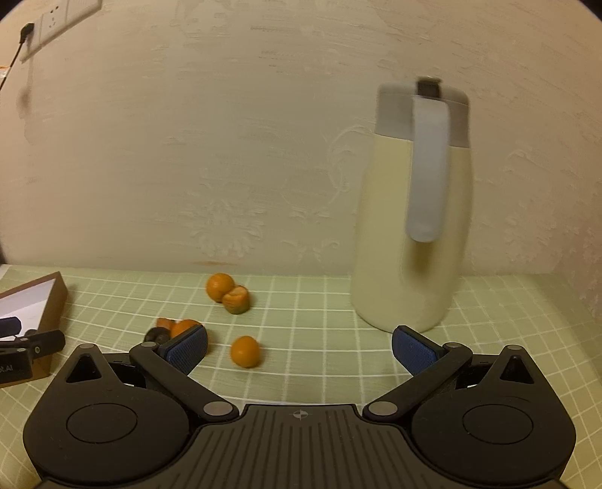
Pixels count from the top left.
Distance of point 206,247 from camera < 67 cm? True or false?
true
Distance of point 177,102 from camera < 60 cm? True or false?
true
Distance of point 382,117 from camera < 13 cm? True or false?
false
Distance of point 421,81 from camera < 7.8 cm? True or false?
false
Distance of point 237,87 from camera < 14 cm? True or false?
false
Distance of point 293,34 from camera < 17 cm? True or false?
false
